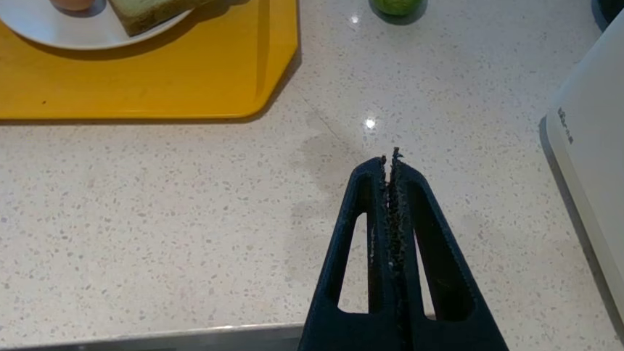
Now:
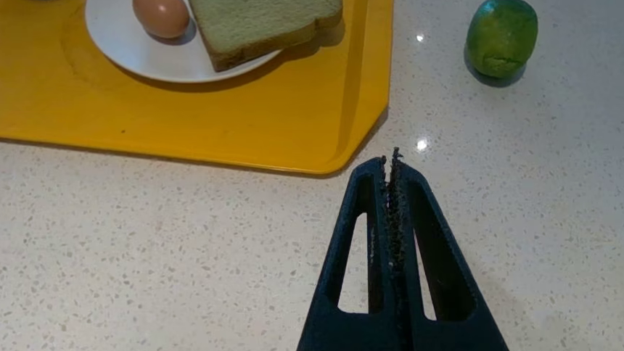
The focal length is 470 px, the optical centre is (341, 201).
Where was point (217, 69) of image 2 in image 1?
[130, 33]
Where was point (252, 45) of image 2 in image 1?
[162, 6]
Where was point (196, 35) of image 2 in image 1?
[107, 5]
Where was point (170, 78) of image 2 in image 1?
[85, 47]
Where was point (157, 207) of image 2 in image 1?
[87, 167]
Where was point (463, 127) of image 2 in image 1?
[373, 63]
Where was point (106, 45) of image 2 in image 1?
[16, 23]
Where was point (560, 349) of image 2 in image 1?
[477, 241]
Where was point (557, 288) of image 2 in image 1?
[470, 190]
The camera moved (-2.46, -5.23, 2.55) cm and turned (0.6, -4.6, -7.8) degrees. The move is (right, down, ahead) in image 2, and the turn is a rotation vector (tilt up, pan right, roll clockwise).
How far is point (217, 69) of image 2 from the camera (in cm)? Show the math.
Same point in image 1: (130, 33)
Lens distortion: small
Without the rotation = (130, 33) rotated by (-0.6, 4.6, 7.8) degrees = (198, 20)
Parallax in y = 20 - 69 = -49 px
Pixels from centre = 20 - 201 = -181 px
Depth = (focal length * move down - pixels from centre * move ahead) / parallax = (470 * (-5.23) - (-181) * 2.55) / (-49) = (-2458.1 - (-461.55)) / (-49) = -1996.55 / (-49) = 40.7 cm
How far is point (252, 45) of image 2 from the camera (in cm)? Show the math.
Same point in image 1: (162, 6)
Lens distortion: small
Without the rotation = (162, 6) rotated by (-0.6, 4.6, 7.8) degrees = (231, -3)
Parallax in y = -3 - 45 = -48 px
Pixels from centre = -3 - 201 = -204 px
Depth = (focal length * move down - pixels from centre * move ahead) / parallax = (470 * (-5.23) - (-204) * 2.55) / (-48) = (-2458.1 - (-520.2)) / (-48) = -1937.9 / (-48) = 40.4 cm
